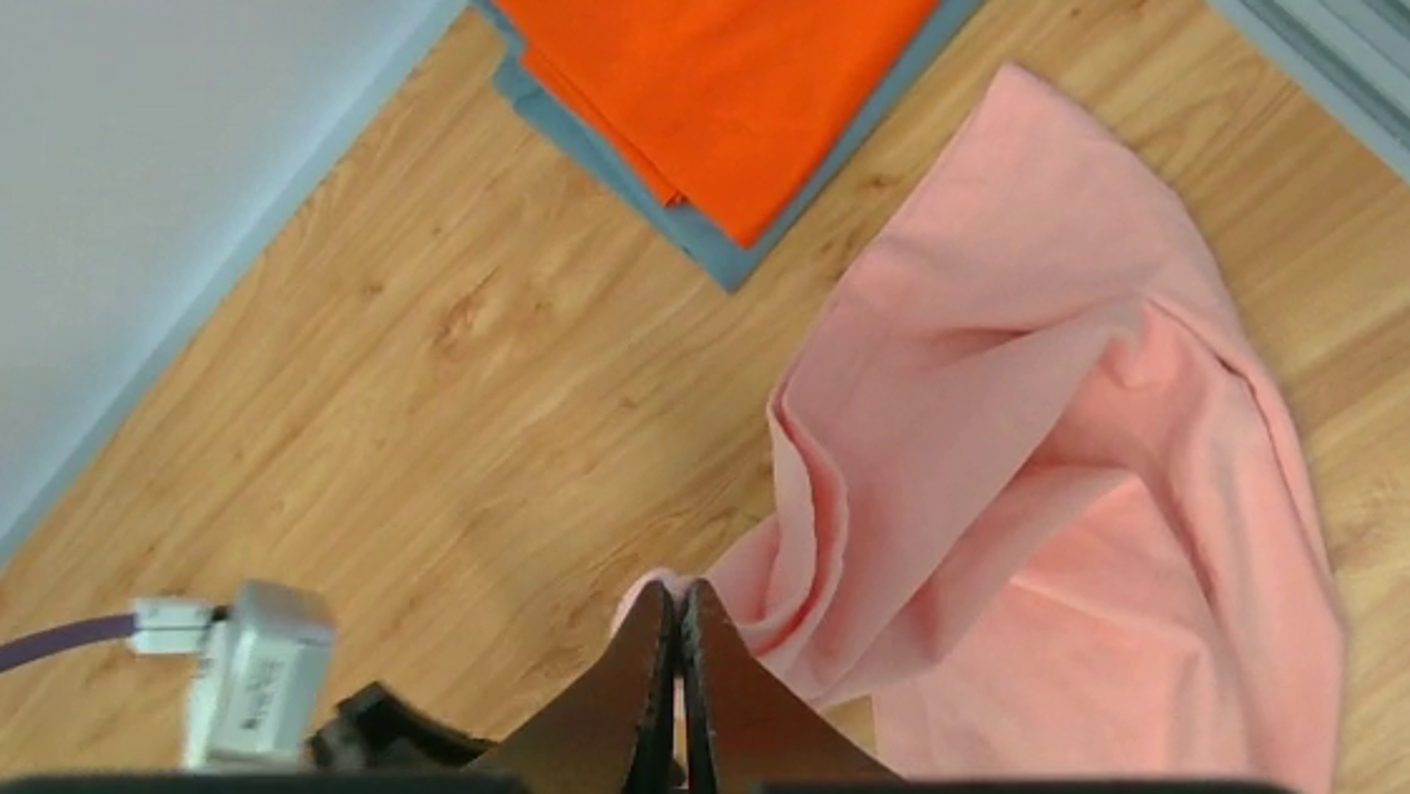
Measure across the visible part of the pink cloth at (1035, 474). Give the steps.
Real size ≈ 25.4 cm
Edges: (824, 315), (1339, 705)
Size in pixels = √((1339 − 824)² + (705 − 315)²) = 646 px
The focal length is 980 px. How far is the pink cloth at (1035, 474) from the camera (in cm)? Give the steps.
Depth = focal length × real size / size in pixels = 980 × 25.4 / 646 = 38.5 cm
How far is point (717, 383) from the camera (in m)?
0.473
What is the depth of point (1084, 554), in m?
0.379
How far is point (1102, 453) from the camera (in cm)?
38.8
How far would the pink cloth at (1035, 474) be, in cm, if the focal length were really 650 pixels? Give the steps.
Depth = focal length × real size / size in pixels = 650 × 25.4 / 646 = 25.6 cm
